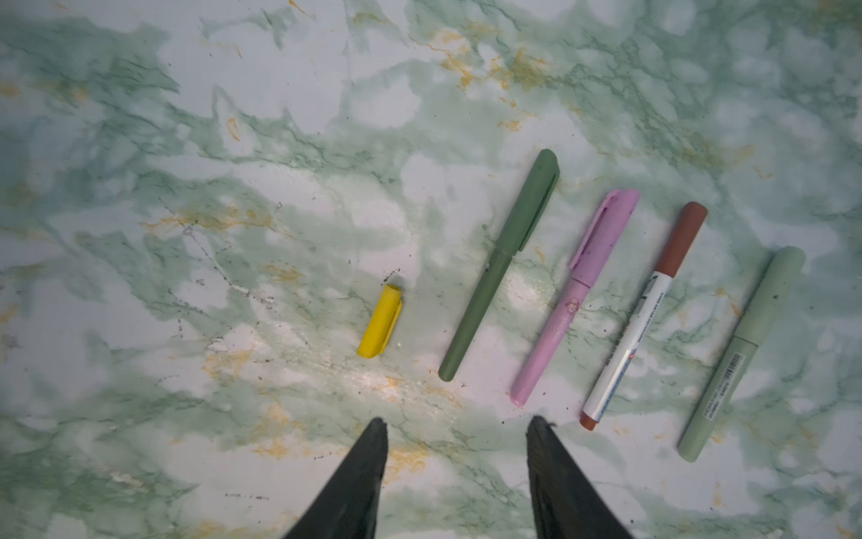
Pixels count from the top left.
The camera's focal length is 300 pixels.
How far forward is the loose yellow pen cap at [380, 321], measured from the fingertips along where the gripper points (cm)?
7.8

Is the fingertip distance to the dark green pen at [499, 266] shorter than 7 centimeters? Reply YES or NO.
NO.

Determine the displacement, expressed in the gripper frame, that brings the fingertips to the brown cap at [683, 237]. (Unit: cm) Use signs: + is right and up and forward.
(+13.3, +2.1, +9.8)

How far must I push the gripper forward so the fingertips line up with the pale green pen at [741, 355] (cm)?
7.5

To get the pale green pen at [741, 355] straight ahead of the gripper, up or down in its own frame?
down

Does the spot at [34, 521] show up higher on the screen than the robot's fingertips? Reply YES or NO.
NO.

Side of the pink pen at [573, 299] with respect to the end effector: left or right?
right

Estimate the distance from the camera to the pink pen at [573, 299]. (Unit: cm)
17.4

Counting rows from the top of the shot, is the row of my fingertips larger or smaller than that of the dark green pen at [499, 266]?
Larger.

